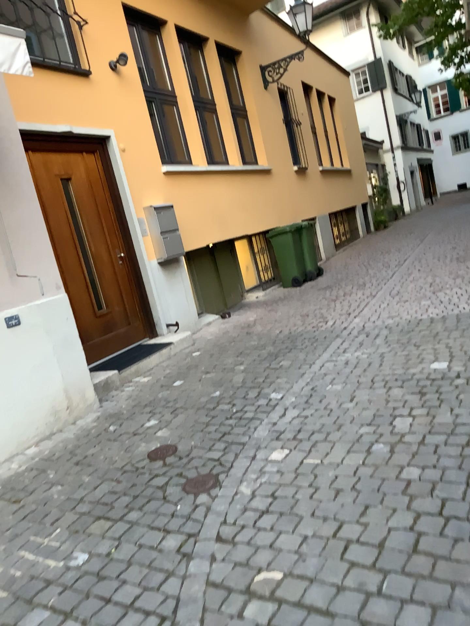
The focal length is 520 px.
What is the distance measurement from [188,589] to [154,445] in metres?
1.43

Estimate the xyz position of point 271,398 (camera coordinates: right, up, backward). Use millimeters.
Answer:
(279, -681, -3818)

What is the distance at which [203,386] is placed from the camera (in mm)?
4398

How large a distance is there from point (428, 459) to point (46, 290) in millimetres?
2938

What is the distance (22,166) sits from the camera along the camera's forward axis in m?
3.96

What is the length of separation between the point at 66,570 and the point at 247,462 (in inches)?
41.9

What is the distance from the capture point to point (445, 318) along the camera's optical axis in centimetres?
464

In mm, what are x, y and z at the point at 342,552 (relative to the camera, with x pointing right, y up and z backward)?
(411, -932, -1961)

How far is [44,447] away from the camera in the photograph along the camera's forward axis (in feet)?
11.9

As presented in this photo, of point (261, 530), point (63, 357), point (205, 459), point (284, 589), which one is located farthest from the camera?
point (63, 357)

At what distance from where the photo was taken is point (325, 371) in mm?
4125

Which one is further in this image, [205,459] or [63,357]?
[63,357]

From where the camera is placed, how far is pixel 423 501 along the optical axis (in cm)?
214

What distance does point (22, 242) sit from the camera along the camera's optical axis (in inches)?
153

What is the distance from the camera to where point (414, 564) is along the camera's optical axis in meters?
1.81

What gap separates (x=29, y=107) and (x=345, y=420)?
4.11 m

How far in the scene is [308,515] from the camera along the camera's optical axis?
2244 mm

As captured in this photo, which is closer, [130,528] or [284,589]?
[284,589]

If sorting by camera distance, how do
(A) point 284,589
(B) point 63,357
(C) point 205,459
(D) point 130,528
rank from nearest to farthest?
(A) point 284,589, (D) point 130,528, (C) point 205,459, (B) point 63,357

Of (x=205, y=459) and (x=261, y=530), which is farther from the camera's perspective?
(x=205, y=459)

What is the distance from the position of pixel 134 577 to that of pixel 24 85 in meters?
4.53

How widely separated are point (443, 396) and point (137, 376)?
290 cm

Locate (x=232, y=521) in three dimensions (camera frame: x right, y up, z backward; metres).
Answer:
(-0.01, -0.98, -2.36)
